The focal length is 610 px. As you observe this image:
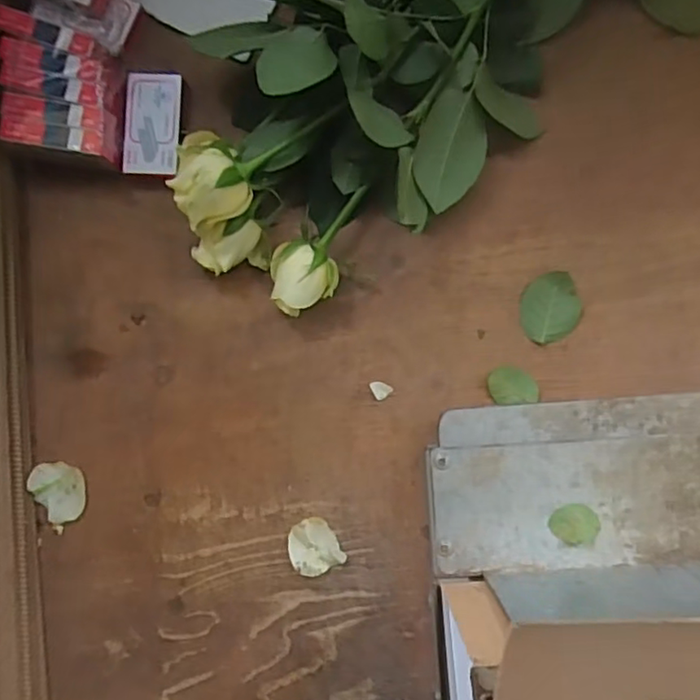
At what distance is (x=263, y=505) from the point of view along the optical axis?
416 mm

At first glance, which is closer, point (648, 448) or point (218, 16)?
point (648, 448)

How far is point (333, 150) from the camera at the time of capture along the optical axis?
15.55 inches

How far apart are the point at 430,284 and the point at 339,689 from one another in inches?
11.00

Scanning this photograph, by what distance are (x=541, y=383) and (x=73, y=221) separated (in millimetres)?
345

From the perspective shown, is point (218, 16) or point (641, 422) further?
point (218, 16)

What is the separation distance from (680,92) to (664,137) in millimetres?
32

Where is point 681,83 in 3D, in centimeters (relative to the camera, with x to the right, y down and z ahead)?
(22.8, -18.3, 41.9)

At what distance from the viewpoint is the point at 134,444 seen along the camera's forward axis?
424mm

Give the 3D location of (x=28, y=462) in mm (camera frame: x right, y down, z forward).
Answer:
(-221, 78, 420)

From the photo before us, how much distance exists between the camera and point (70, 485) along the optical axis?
1.387 feet

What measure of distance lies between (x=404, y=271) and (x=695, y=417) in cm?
20.9

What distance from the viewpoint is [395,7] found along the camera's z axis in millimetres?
404

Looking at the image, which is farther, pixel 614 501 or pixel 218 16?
pixel 218 16

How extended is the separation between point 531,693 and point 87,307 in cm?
36.3

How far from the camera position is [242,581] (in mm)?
414

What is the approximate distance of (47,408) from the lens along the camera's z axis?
0.429m

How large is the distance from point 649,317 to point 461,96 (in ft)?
0.629

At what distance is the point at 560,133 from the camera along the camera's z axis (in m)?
0.420

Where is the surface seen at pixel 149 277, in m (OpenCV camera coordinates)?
(-0.142, -0.052, 0.431)

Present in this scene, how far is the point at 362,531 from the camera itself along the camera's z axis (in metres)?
0.411
